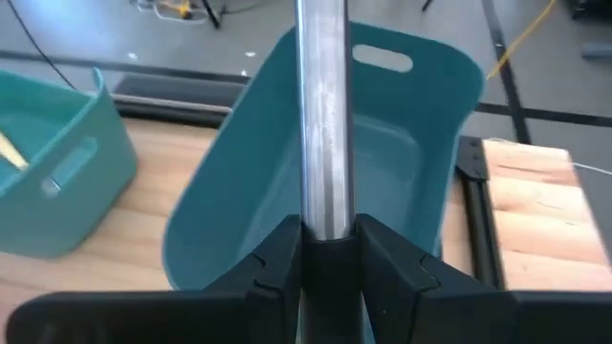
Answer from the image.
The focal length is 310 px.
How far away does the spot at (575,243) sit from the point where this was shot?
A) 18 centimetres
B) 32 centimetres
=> B
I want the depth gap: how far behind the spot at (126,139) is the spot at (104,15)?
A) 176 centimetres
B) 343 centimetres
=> A
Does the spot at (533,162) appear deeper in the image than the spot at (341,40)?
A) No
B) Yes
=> B
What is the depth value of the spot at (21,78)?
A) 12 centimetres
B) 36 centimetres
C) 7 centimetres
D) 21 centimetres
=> B
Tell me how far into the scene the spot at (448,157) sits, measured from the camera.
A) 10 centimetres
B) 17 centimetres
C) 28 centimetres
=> C
